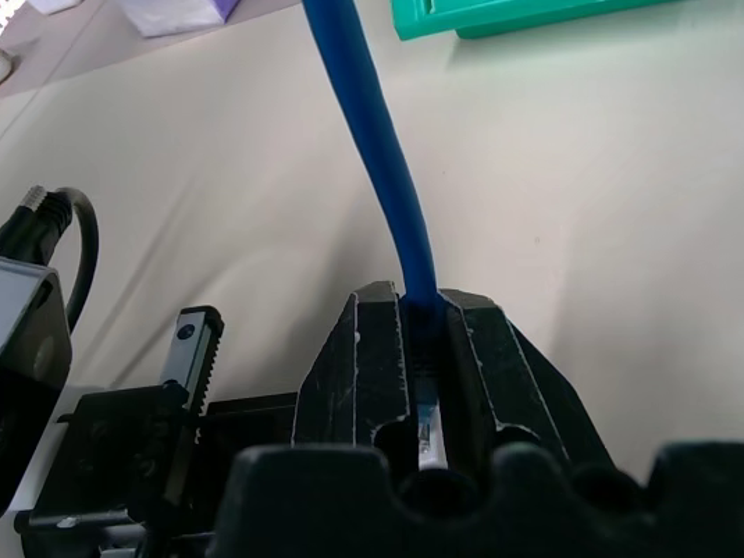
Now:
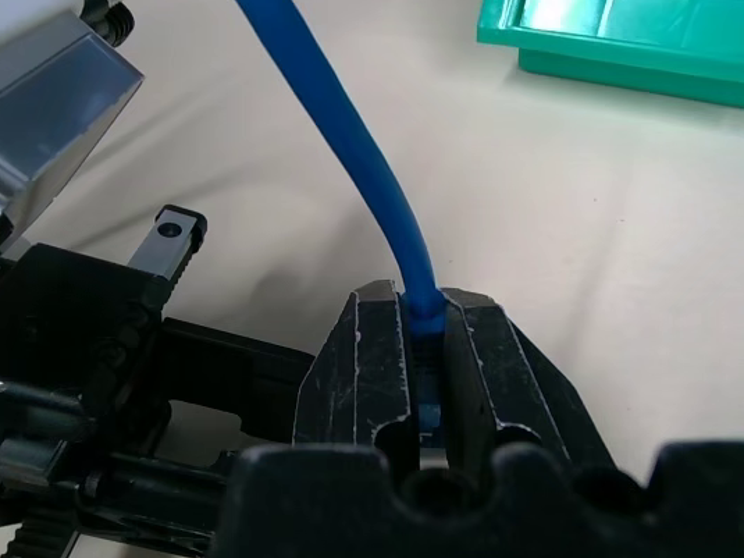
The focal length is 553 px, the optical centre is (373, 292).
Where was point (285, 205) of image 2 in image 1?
[287, 262]
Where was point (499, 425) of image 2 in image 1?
on the gripper
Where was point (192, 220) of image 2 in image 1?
[201, 314]
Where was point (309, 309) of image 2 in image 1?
hidden
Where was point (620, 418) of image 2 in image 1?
[606, 384]
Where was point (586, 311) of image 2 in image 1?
[560, 285]
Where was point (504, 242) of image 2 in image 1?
[475, 239]
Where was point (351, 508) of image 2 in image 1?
on the gripper
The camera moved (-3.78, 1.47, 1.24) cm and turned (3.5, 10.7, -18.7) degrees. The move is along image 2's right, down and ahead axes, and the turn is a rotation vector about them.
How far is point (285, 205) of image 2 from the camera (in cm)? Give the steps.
In image 1: (287, 262)
Lens distortion: small
Without the rotation = (287, 262) rotated by (-3.5, -10.7, 18.7) degrees = (189, 250)
Shift in x = 189 - 285 = -96 px
Pixels from centre = 189 - 373 = -184 px
Depth = (focal length * move right - pixels from centre * move ahead) / shift = (553 * (-3.78) - (-184) * 1.24) / (-96) = (-2090.34 - (-228.16)) / (-96) = -1862.18 / (-96) = 19.4 cm
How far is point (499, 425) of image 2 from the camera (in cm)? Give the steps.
In image 1: it moves with the camera, so can't triangulate
Depth by eye ≈ 6.7 cm
